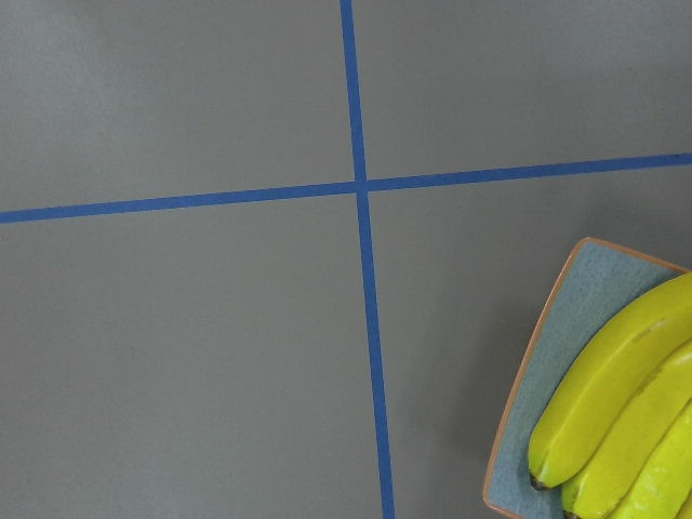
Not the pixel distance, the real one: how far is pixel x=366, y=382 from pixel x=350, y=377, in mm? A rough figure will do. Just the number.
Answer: 13
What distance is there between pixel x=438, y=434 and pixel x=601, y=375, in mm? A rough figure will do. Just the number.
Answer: 138
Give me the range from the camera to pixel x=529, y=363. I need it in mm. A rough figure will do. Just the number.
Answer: 363
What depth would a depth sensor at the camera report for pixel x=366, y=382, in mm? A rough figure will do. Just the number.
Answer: 424
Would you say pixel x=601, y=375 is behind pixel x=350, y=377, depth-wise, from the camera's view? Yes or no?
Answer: no
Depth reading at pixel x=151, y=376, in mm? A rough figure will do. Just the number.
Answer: 431
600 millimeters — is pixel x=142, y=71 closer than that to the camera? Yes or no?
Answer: yes
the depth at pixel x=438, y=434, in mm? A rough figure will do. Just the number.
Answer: 420
